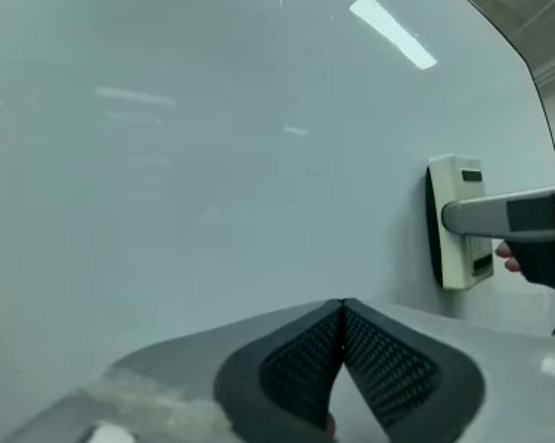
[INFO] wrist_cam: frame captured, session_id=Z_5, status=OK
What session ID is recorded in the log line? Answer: The session ID recorded in the log line is Z_5.
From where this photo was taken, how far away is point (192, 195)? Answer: 12.3 centimeters
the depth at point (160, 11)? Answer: 11.4 centimeters
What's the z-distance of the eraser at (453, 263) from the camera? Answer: 13.7 centimeters
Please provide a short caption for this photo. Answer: A gripper faces a glossy white surface while a pale tool with a handle rests against it at the right.
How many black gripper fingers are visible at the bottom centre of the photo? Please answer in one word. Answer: Two
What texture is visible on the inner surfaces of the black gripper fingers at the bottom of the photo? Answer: The inner surfaces have a textured, grid-like pattern of small raised or recessed marks.
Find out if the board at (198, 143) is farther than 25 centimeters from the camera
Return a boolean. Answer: false
